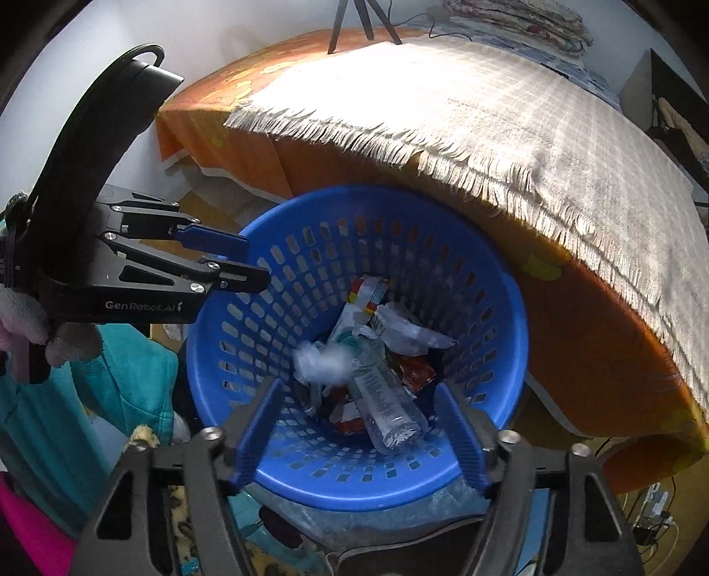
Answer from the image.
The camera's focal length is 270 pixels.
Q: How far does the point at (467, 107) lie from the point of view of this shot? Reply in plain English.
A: I'd say 18.8 centimetres.
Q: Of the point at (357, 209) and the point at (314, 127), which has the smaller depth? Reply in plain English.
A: The point at (314, 127), it seems.
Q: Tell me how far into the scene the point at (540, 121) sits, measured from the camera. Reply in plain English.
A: It's 17.9 centimetres away.
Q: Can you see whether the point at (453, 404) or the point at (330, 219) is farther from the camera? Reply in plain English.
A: That's the point at (330, 219).
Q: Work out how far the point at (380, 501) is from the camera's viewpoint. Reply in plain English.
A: Somewhere near 12.5 centimetres.
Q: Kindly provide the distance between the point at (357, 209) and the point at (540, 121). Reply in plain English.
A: About 21.8 centimetres apart.
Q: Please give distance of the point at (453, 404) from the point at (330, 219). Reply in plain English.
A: 20.8 centimetres or so.
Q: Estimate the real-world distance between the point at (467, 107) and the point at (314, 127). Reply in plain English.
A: Around 14.3 centimetres.
